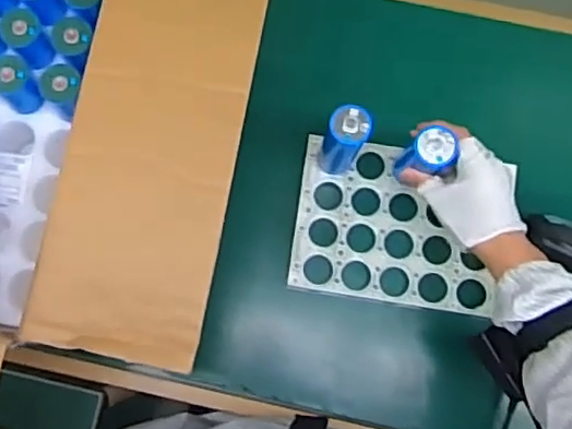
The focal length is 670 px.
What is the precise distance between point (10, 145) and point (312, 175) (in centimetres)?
33.3

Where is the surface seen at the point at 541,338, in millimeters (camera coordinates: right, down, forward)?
(217, 107, 593)

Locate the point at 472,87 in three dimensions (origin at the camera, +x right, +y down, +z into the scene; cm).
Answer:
(27.6, -19.0, 103.1)

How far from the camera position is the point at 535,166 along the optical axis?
3.148 feet

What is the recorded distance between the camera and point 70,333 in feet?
1.686

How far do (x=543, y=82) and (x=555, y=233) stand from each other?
0.316m

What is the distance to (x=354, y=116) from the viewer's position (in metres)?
0.653

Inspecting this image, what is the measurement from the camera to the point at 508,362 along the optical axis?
2.045 ft

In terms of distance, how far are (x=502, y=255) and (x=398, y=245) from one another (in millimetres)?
162

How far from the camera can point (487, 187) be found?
653mm

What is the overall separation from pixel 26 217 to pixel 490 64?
69.8 cm

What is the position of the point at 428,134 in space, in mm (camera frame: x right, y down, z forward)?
(134, -76, 652)

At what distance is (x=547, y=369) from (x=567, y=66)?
0.497 meters

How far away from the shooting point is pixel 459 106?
1046 millimetres

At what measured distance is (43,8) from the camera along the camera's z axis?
0.675 m

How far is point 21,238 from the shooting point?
649mm

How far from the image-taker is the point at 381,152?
2.597 ft
